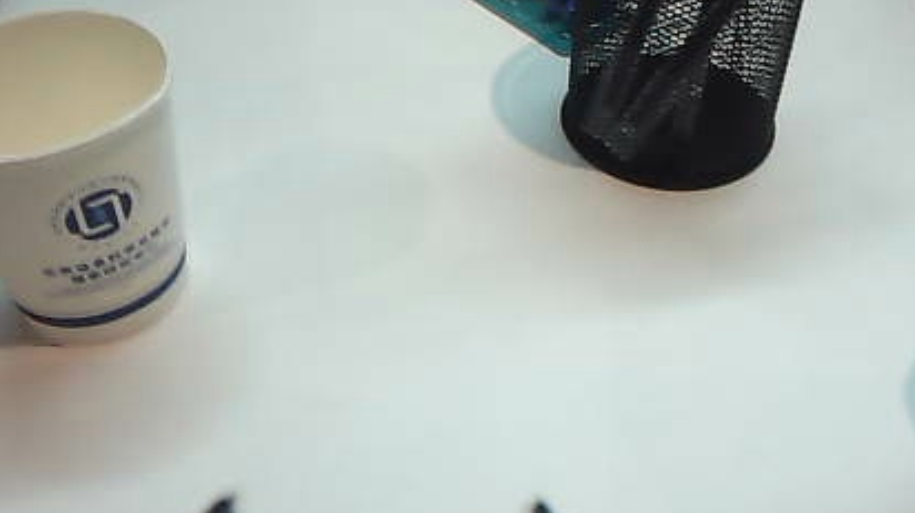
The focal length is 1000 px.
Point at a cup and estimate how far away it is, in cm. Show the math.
Pixel: (32, 118)
Endpoints: (21, 19), (49, 340)
Span in the image = sqrt((49 - 21)^2 + (340 - 19)^2) = 322 px
True span: about 9.9 cm
Depth = focal length * true span / span in the image = 1000 * 9.9 / 322 = 30.7 cm
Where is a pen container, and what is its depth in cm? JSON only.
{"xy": [685, 23], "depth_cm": 32.6}
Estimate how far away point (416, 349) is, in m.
0.317
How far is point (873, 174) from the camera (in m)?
0.378
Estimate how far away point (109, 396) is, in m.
0.305
